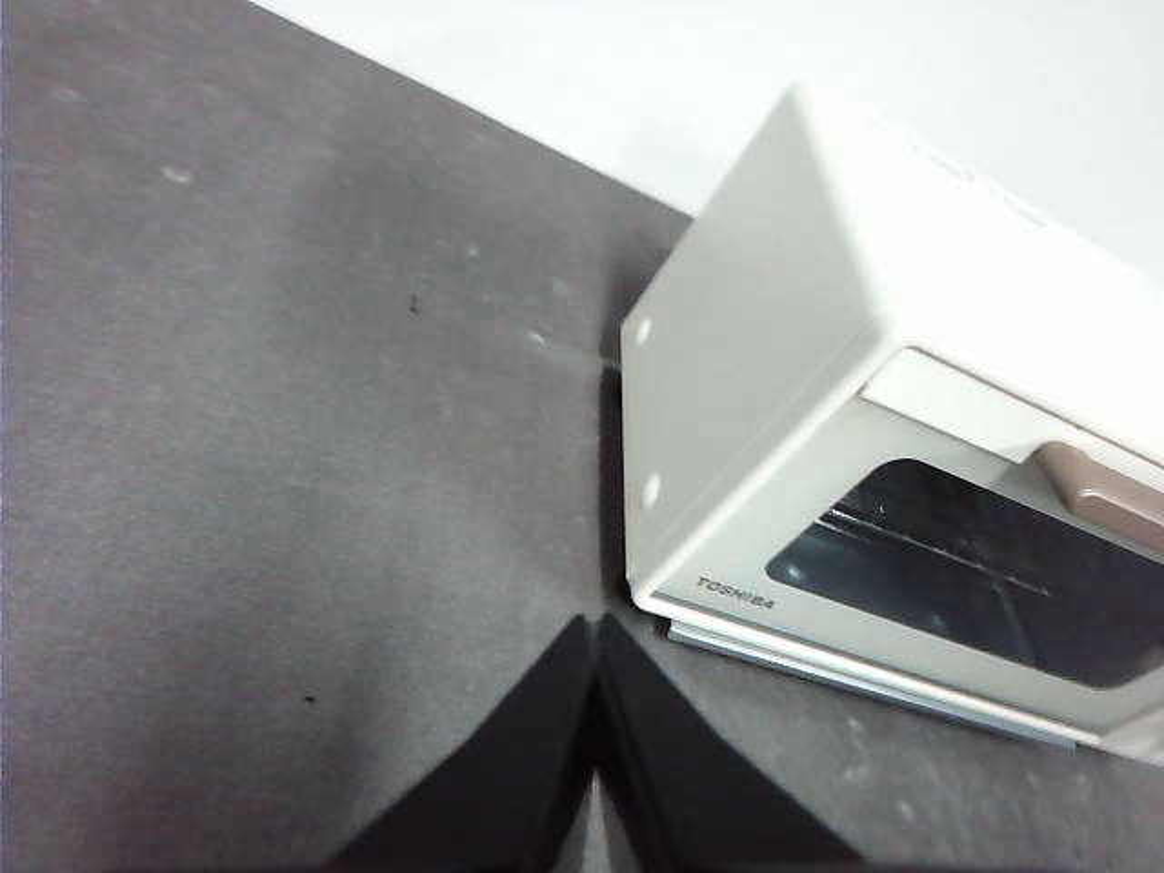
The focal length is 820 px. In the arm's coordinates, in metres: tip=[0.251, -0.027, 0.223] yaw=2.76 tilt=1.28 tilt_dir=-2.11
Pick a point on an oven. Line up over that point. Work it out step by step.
Oven: pixel (855, 419)
Going straight down, the gripper lands: below the image
Offset right in the image ~ 0.117 m
Offset up in the image ~ 0.155 m
Image right, in the arm's axes = (cos(yaw), sin(yaw)) = (cos(2.76), sin(2.76)) = (-0.928, 0.372)
Image up, in the arm's axes = (-sin(yaw), cos(yaw)) = (-0.372, -0.928)
Move = offset right * image right + offset up * image up = 0.117 * (-0.928, 0.372) + 0.155 * (-0.372, -0.928) = (-0.166, -0.100) m
Target = tip + move = (0.251, -0.027) + (-0.166, -0.100) = (0.085, -0.127) m
Distance to move = sqrt((-0.166)**2 + (-0.100)**2) = 0.194 m
Lined up before the move (within 0.02 m)? 0.194 >= 0.02, so no
